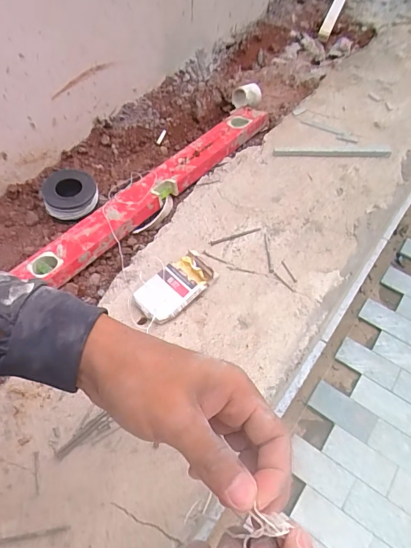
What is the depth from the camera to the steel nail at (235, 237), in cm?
57.6
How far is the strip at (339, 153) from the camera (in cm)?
67.3
